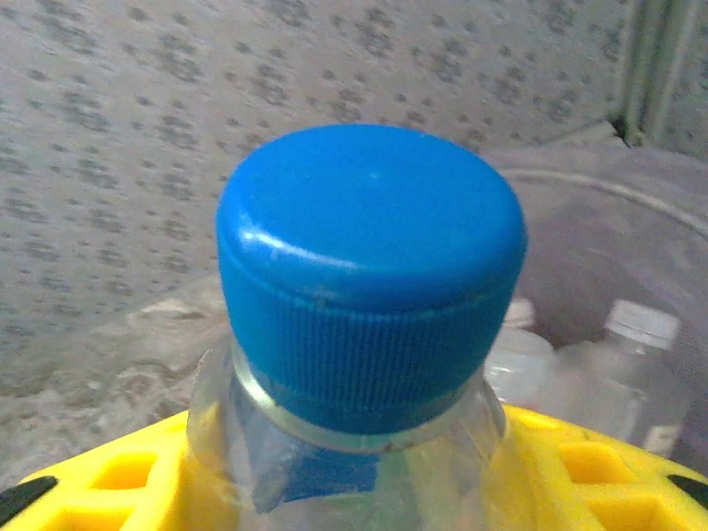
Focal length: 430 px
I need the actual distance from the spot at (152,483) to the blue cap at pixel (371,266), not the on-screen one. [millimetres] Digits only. 47
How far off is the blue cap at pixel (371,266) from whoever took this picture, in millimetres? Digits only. 48
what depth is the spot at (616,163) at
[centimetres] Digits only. 19.3
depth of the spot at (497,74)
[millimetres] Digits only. 466
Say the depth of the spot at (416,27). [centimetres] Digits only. 40.7
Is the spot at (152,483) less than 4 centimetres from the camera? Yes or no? no
